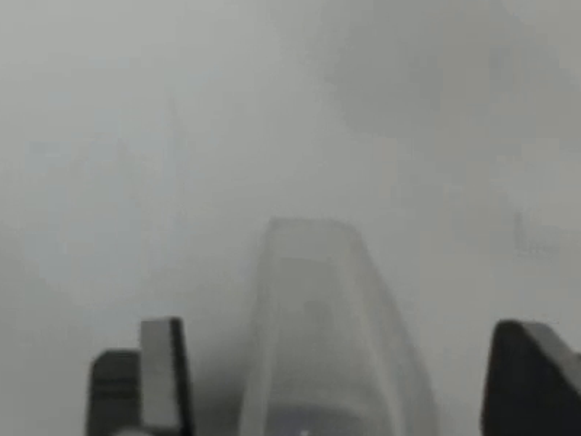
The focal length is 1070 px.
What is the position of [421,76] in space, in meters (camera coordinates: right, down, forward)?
(0.025, -0.027, 0.213)

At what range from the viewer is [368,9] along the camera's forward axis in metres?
0.209

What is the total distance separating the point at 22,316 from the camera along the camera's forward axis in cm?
22.4

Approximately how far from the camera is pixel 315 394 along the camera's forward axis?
0.752 ft

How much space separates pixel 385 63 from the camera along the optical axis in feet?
0.695

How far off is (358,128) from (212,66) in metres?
0.031

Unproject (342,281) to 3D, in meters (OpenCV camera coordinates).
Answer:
(0.010, 0.013, 0.223)

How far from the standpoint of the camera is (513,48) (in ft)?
0.697

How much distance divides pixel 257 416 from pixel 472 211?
0.062 meters

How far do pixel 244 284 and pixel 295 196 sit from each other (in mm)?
22

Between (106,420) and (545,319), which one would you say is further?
(545,319)

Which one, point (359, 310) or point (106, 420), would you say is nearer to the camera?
point (106, 420)

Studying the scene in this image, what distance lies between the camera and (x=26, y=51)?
0.680ft

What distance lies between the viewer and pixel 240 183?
0.714 feet

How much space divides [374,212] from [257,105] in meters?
0.032

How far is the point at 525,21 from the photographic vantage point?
0.211 metres

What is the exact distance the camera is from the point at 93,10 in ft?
0.674

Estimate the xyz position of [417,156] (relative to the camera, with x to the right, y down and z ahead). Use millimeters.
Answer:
(25, -12, 218)

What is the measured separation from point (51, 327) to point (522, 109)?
0.347ft

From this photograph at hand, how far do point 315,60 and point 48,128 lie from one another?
55 mm
